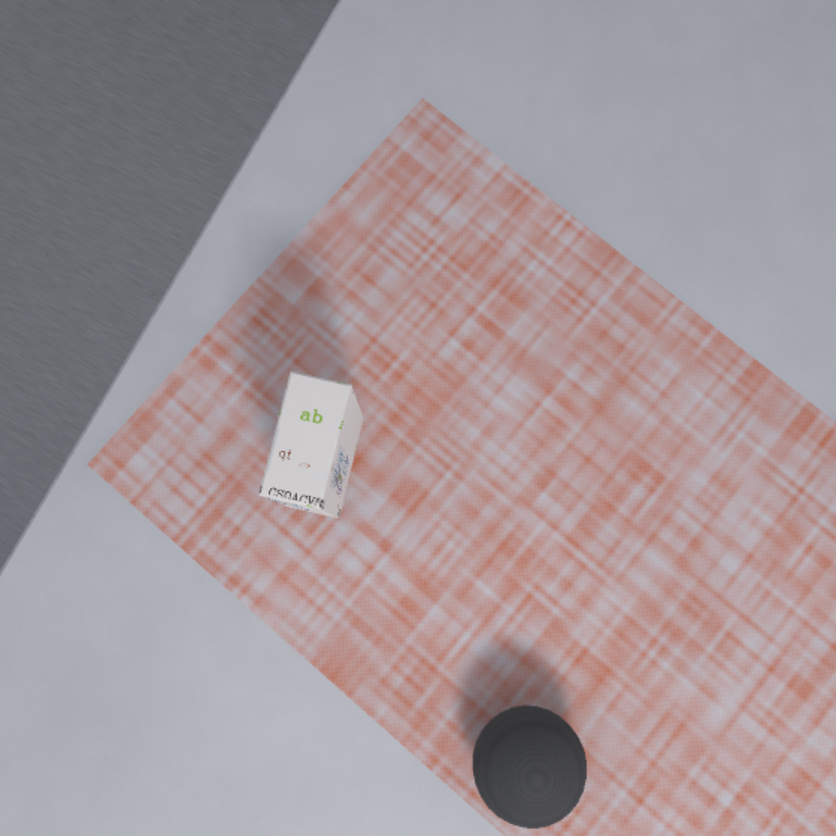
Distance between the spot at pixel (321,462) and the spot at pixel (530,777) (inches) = 5.1
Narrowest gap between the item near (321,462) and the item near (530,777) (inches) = 3.7
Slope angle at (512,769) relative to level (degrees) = 25
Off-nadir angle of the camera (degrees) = 9
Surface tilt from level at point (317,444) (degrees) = 0
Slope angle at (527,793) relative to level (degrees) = 16
